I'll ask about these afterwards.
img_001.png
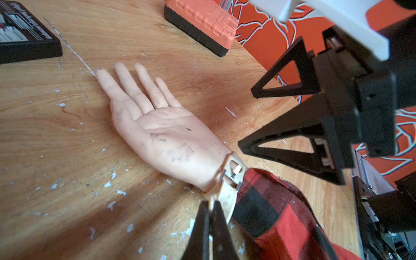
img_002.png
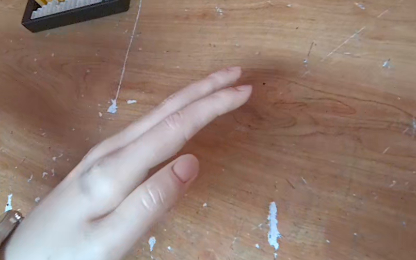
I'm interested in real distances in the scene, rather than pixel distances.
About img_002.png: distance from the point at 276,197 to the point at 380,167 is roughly 7 centimetres
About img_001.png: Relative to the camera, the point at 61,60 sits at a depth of 17 centimetres.
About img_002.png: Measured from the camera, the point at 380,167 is 23 centimetres away.
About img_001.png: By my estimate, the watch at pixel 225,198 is 12 centimetres from the camera.
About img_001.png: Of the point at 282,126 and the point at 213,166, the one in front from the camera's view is the point at 282,126.
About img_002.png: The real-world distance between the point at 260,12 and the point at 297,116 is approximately 10 centimetres.
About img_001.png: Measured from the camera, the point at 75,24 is 22 centimetres away.
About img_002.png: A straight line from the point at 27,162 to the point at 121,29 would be 16 centimetres long.
